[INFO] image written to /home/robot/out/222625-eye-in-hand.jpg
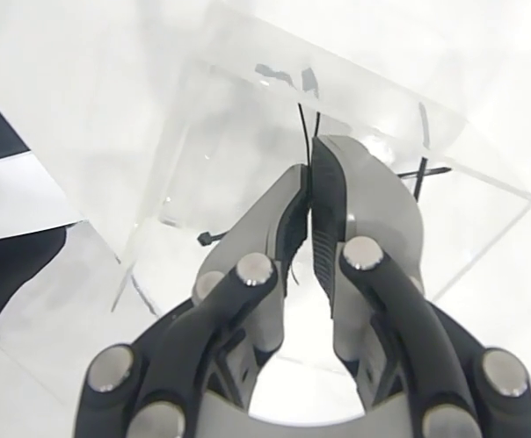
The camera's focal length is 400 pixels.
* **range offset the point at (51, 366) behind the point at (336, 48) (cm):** 132.7
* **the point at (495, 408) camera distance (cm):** 6.6
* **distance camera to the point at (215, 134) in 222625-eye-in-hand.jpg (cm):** 13.7
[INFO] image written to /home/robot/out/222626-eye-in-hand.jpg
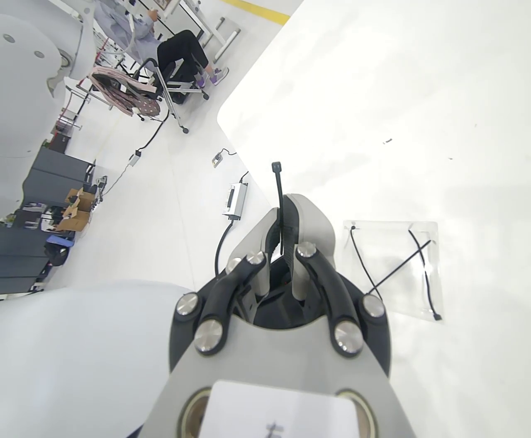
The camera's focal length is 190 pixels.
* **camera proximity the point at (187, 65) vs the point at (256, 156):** point at (256, 156)
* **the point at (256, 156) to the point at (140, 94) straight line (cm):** 255.6
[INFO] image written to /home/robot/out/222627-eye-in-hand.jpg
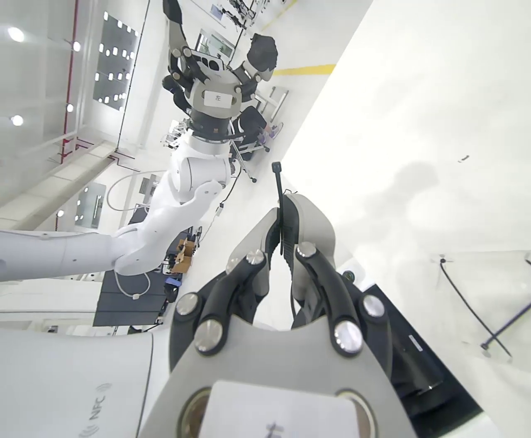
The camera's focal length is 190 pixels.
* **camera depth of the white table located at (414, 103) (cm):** 32.7
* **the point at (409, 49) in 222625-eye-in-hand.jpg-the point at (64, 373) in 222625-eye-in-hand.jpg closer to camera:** point at (409, 49) in 222625-eye-in-hand.jpg
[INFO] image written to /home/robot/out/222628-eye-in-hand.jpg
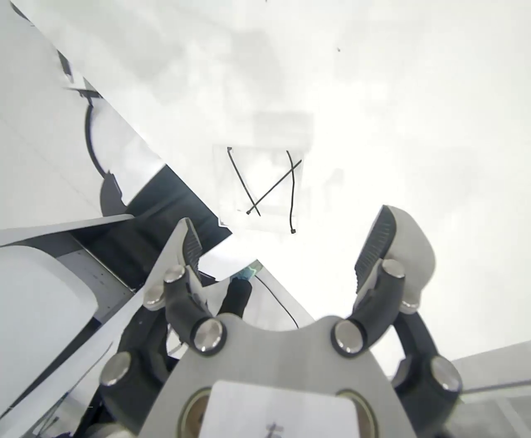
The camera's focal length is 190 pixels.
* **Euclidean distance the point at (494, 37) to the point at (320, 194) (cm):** 20.0
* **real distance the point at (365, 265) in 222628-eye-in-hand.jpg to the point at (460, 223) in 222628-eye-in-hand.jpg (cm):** 20.7
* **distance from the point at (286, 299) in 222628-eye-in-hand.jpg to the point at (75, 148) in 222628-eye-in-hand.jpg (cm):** 152.8
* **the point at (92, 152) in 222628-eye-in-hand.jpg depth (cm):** 102.9
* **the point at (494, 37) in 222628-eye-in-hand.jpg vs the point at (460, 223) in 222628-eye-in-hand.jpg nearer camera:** point at (494, 37) in 222628-eye-in-hand.jpg
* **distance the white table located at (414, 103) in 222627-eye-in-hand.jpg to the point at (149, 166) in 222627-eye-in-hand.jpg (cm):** 751.3
